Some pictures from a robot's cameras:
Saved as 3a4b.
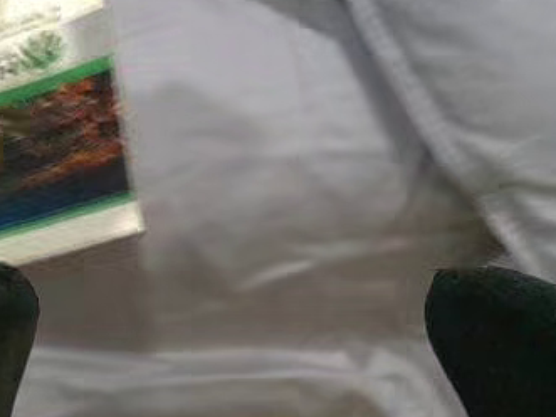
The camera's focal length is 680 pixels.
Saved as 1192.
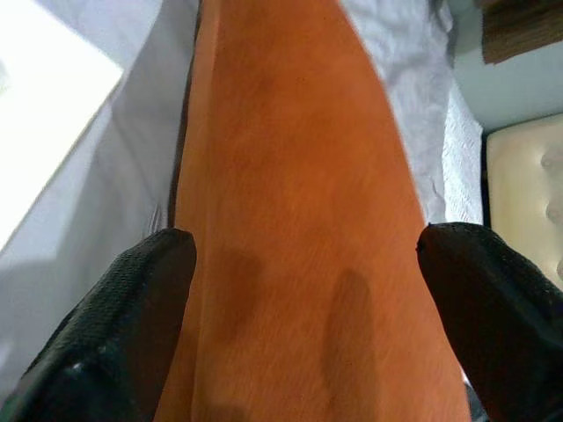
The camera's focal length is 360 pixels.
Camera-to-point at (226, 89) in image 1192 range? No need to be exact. 199 millimeters or so.
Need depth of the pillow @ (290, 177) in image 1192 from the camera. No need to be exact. Depth: 163 millimeters.
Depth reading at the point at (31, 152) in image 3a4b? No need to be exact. Around 317 millimeters.
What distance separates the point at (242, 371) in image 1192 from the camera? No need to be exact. 121 millimeters, roughly.
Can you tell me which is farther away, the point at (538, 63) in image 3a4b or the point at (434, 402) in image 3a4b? My answer is the point at (434, 402) in image 3a4b.
